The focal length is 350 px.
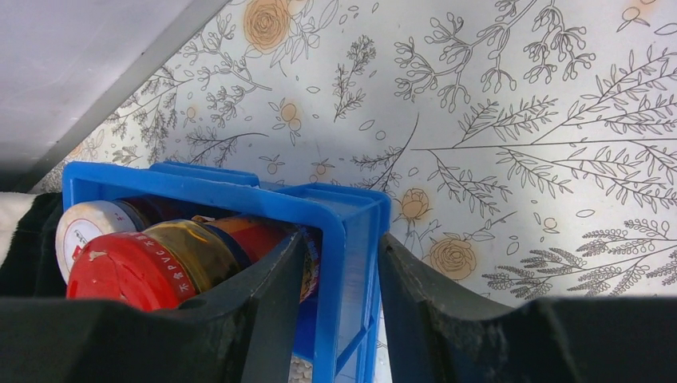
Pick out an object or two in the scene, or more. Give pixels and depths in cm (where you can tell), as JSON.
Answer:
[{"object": "red-lidded glass jar", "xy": [136, 271]}, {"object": "white-lidded dark jar", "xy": [84, 230], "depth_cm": 18.4}, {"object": "blue plastic divided tray", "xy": [199, 185], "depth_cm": 16.3}]

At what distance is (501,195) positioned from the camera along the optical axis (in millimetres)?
191

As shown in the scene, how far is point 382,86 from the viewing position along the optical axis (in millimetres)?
211

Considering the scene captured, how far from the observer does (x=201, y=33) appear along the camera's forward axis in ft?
0.865

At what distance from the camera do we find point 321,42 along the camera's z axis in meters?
0.224

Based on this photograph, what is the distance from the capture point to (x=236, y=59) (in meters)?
0.253

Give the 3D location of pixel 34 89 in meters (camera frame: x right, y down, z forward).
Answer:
(-0.266, -0.092, 0.296)

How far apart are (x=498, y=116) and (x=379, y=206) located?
8.1 centimetres

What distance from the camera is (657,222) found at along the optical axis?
164 mm

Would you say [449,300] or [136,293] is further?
[136,293]

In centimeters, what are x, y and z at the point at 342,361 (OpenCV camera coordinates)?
(0.0, 8.1, 16.8)

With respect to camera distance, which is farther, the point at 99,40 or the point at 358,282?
the point at 99,40

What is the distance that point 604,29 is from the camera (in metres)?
0.163

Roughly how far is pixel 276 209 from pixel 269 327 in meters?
0.072

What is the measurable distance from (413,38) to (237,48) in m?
0.130

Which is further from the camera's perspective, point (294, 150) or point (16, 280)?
point (16, 280)

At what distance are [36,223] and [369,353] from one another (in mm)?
345

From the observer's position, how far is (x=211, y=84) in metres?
0.265
